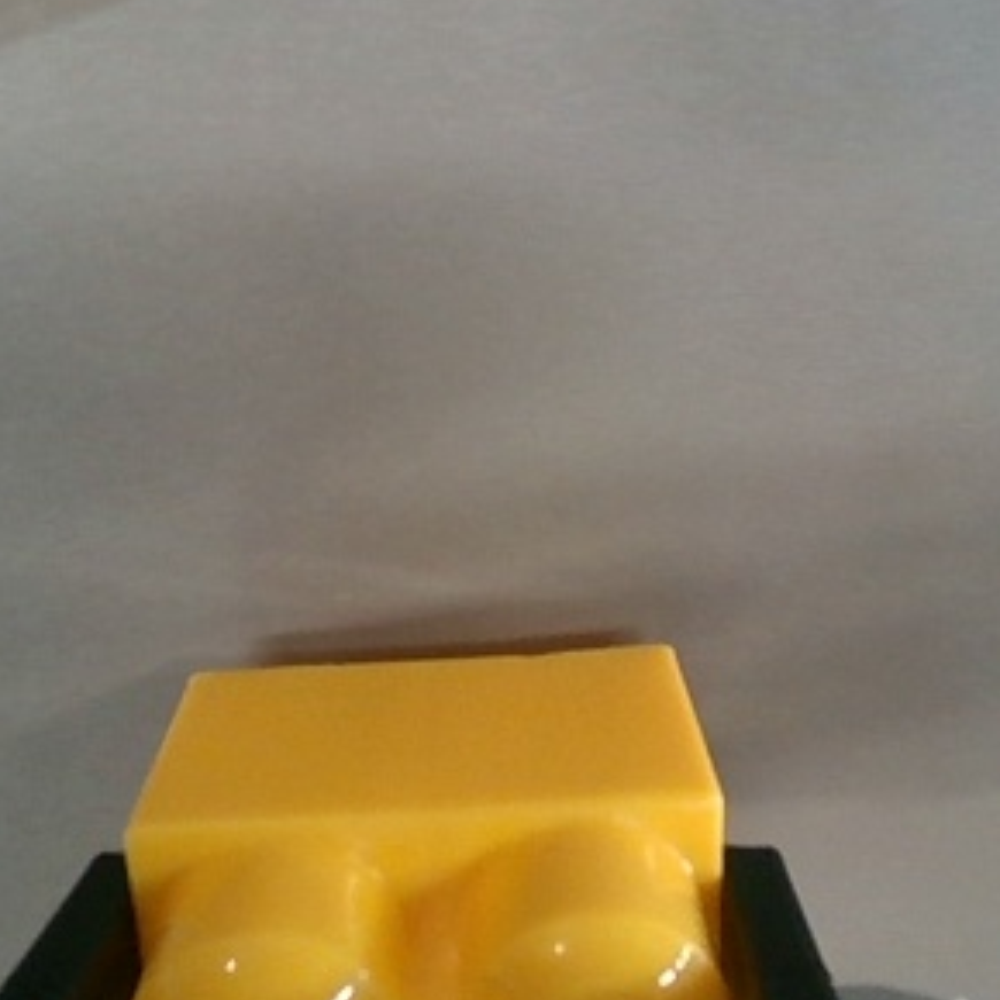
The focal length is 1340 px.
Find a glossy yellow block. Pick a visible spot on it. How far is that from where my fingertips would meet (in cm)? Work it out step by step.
Where the fingertips would meet: at (440, 906), depth ≈ 16.4 cm
Glossy yellow block: at (401, 860), depth ≈ 13.7 cm
Ahead = object depth - fingertip depth = 13.7 - 16.4 = -2.7 cm
Right of the fingertips ≈ -0.2 cm
Down from the fingertips ≈ -1.5 cm
Total distance = √(ahead² + right² + down²) = √((-2.7)² + (-0.2)² + (-1.5)²) = 3.1 cm
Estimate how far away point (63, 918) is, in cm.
13.9
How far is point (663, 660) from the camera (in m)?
0.17
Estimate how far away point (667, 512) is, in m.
0.18
